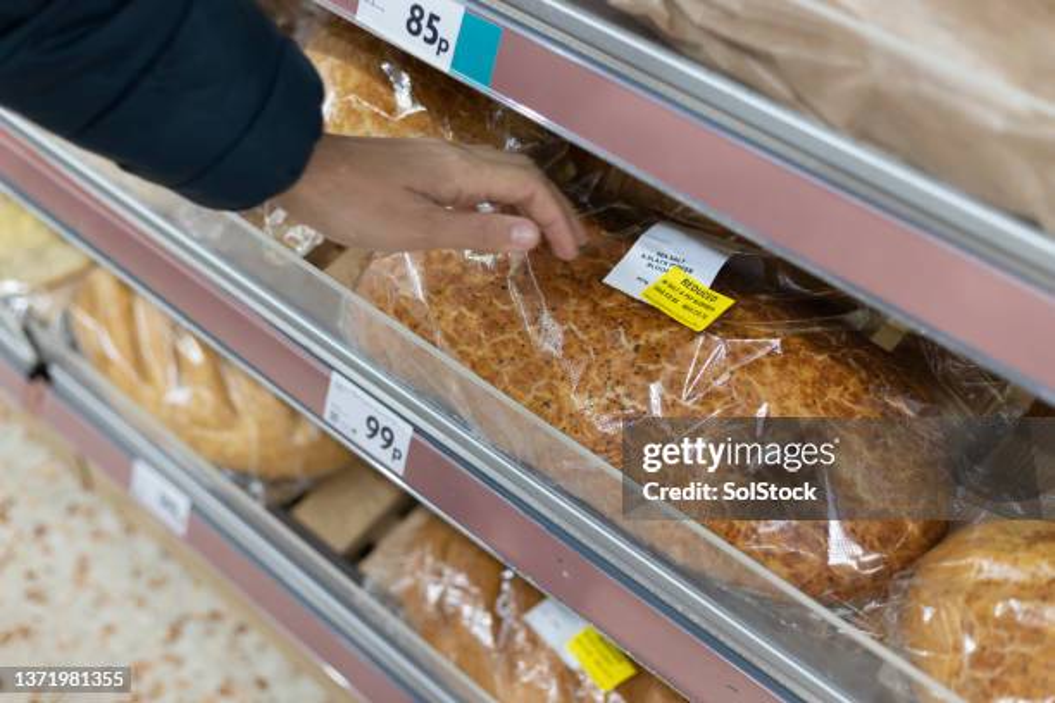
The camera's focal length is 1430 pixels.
Question: distance camera the 99p price tag at 368,424
Answer in a sentence.
Answer: Measured from the camera, the 99p price tag at 368,424 is 76.4 cm away.

Question: As seen in the photo, which lies farther from the camera: point 635,281 or point 992,314? Answer in a sentence.
Answer: From the camera's viewpoint, the farther of point 635,281 and point 992,314 is point 635,281.

Question: Say how far point 992,314 is from the 99p price tag at 368,424. Answer in a sentence.
Answer: Measured point to point, point 992,314 and the 99p price tag at 368,424 are 35.2 cm apart.

Question: How far do you reckon point 1005,450 is from point 635,281? Answer in a sentence.
Answer: From point 1005,450 to point 635,281 it is 19.2 cm.

Question: Is point 547,95 at less than 41 cm from the camera?
Answer: No

